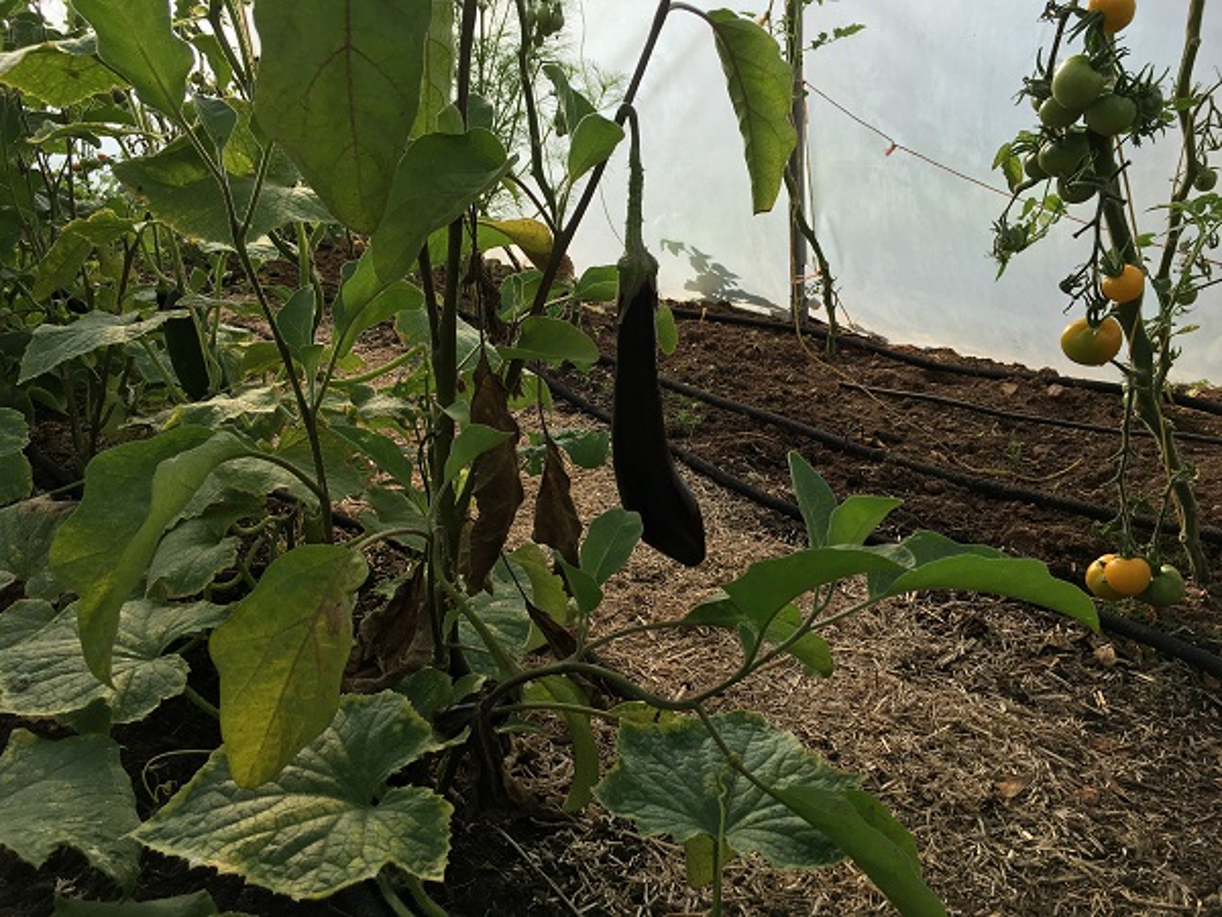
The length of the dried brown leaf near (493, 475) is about one hundred forty-two millimetres.
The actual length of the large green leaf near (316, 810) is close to one hundred seventy-nine millimetres.
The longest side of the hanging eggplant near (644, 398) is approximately two hundred seventy-nine millimetres.
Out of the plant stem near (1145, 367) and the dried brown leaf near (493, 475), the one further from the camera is the plant stem.
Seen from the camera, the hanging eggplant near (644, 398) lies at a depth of one thousand one hundred eight millimetres.
